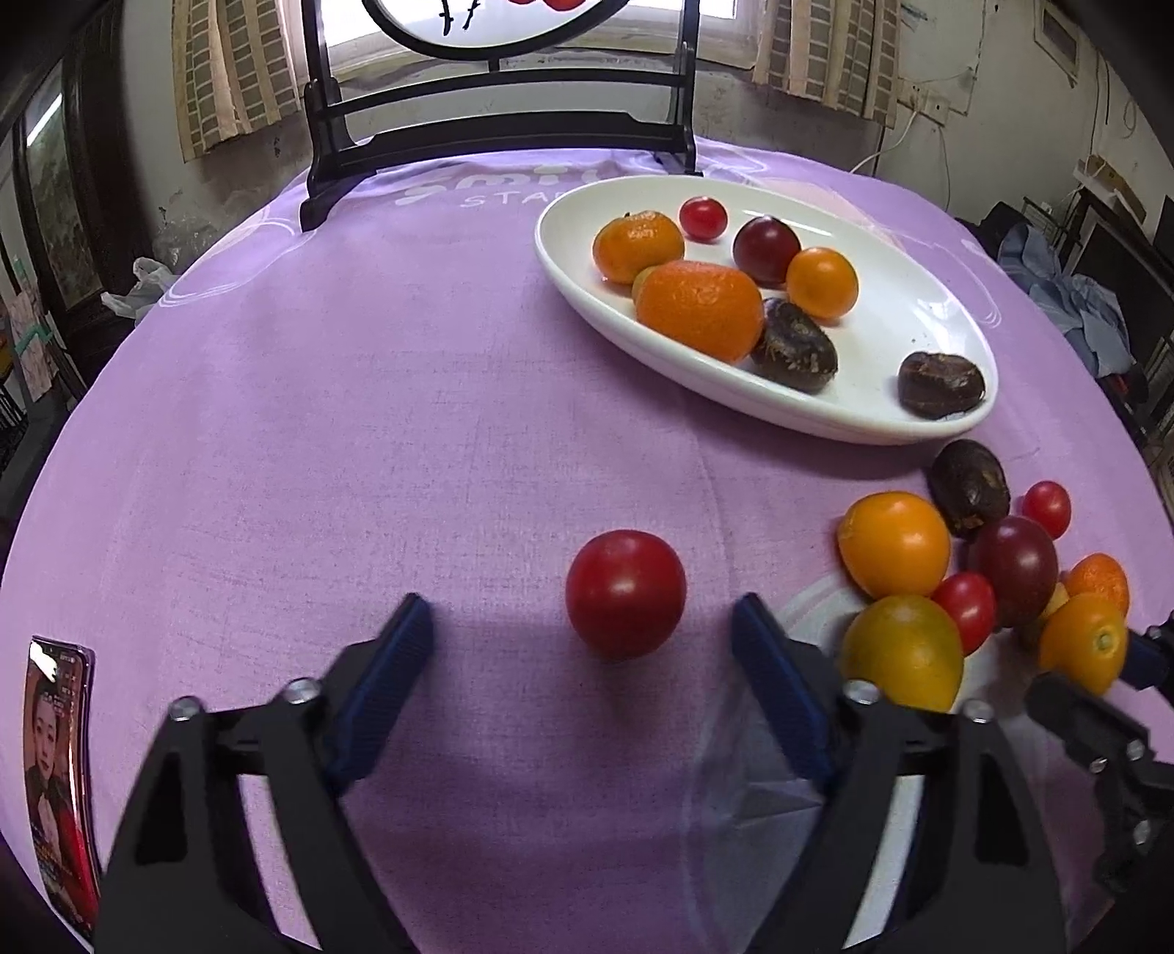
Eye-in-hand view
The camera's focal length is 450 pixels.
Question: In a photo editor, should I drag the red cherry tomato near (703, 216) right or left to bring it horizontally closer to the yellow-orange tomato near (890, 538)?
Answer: right

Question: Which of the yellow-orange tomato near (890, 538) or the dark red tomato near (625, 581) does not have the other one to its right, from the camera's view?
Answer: the yellow-orange tomato

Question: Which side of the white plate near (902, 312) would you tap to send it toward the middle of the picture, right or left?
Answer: right

